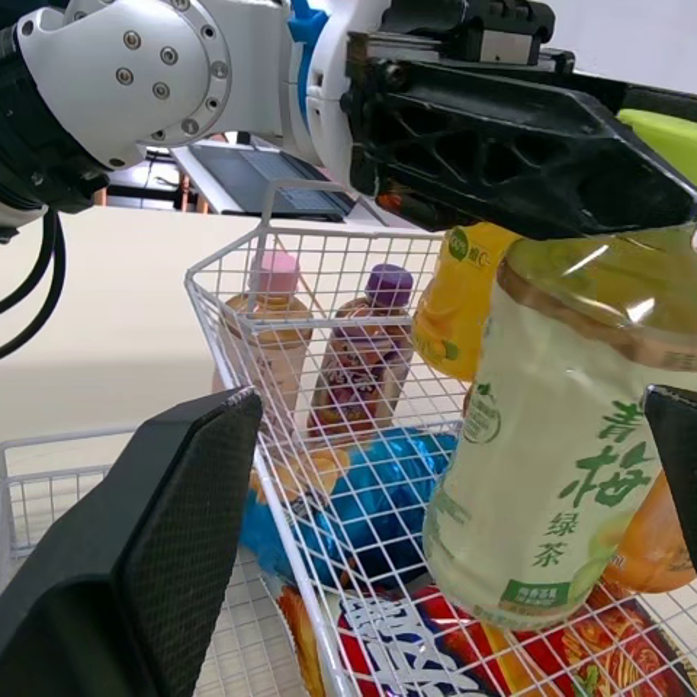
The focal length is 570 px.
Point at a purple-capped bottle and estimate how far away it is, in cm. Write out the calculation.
Position in the image: (368, 359)
Endpoints: (347, 432), (392, 265)
Apparent size = √((392 − 347)² + (432 − 265)²) = 173 px
Actual size ≈ 11.6 cm
Depth = focal length × actual size / apparent size = 570 × 11.6 / 173 = 38.2 cm
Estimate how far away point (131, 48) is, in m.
0.18
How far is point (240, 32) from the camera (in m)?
0.19
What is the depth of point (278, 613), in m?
0.33
